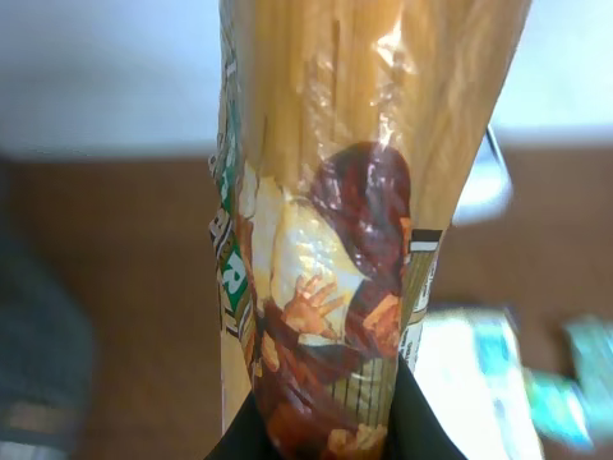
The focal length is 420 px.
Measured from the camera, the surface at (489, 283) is 53.1 centimetres away.
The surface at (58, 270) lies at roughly 55.1 centimetres from the camera.
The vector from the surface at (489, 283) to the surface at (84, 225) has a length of 55.0 centimetres.
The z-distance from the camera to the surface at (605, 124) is 62.2 centimetres.
